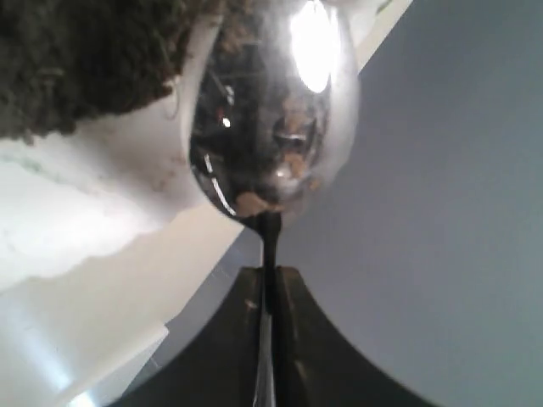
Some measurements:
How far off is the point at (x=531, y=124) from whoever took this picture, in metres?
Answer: 0.612m
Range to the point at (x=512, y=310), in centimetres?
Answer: 64.3cm
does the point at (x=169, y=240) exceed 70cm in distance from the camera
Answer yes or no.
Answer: no
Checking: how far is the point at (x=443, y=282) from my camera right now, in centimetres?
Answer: 69.1cm
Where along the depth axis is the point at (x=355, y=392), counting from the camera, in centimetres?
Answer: 6.3cm
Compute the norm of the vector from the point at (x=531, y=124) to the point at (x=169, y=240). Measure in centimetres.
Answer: 53.6cm
